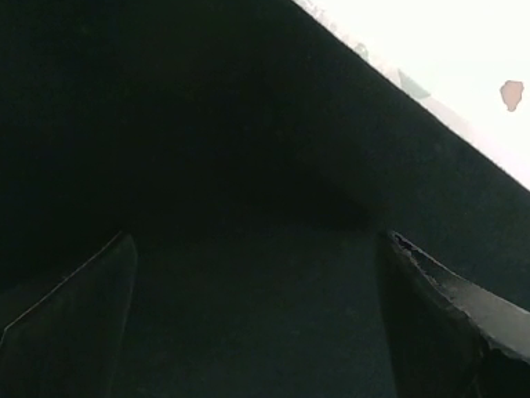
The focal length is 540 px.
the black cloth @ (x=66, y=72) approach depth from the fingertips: 1.8 cm.
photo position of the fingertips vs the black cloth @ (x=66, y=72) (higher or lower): Lower.
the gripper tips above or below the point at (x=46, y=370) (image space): Above.
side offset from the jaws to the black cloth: Left: 4.3 cm.
